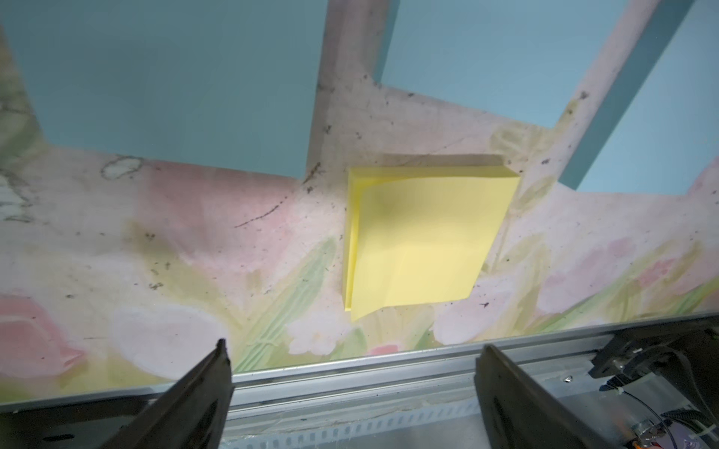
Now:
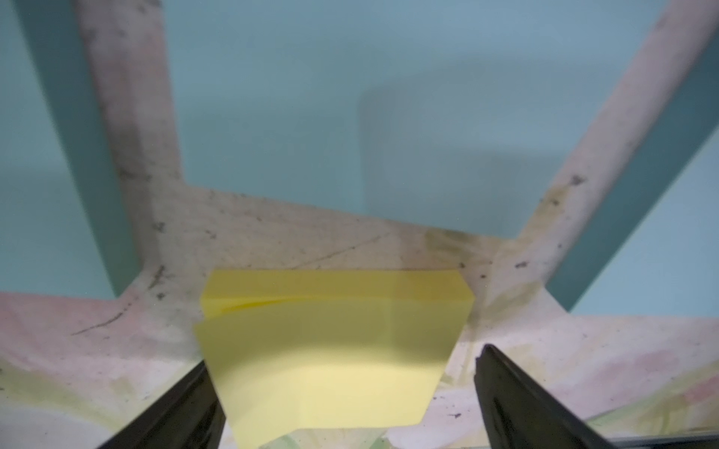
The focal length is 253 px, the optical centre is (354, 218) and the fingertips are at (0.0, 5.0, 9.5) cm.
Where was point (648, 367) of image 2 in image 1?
[616, 253]
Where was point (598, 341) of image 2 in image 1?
[586, 228]
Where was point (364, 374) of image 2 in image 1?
[440, 248]
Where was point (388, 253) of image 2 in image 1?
[466, 152]
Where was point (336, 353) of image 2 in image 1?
[427, 227]
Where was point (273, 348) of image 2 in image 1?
[391, 220]
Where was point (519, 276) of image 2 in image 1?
[543, 171]
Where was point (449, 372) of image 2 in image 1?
[487, 261]
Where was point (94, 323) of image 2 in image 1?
[255, 215]
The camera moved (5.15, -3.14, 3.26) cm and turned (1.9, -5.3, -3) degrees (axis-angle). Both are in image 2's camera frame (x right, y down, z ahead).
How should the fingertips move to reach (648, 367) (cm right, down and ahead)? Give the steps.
In image 1: (616, 253)
Lens distortion: small
Corrected for the turn = (616, 253) rotated by (-1.9, 5.3, 3) degrees = (669, 282)
Shift in y = 282 − 367 = -85 px
Pixels from centre = 282 − 218 = 64 px
Depth = (focal length × move down − pixels from centre × move ahead) / shift = (253 × (-3.14) − 64 × 3.26) / (-85) = (-794.42 − 208.64) / (-85) = -1003.06 / (-85) = 11.8 cm
Right of the camera ≈ 13.8 cm
Down from the camera ≈ 6.5 cm
Offset = (right, down, depth) − fingertips = (13.8, 6.5, 11.8) − (0.0, 5.0, 9.5) = (13.8, 1.5, 2.3) cm
If I closed now, would that point be between the fingertips? no
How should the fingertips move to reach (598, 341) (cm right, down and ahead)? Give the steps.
In image 1: (586, 228)
Lens distortion: small
Corrected for the turn = (586, 228) rotated by (-1.9, 5.3, 3) degrees = (633, 252)
Shift in y = 252 − 341 = -89 px
Pixels from centre = 252 − 218 = 34 px
Depth = (focal length × move down − pixels from centre × move ahead) / shift = (253 × (-3.14) − 34 × 3.26) / (-89) = (-794.42 − 110.84) / (-89) = -905.26 / (-89) = 10.2 cm
Right of the camera ≈ 9.9 cm
Down from the camera ≈ 4.6 cm
Offset = (right, down, depth) − fingertips = (9.9, 4.6, 10.2) − (0.0, 5.0, 9.5) = (9.9, -0.4, 0.7) cm
If I closed now, would that point be between the fingertips? no
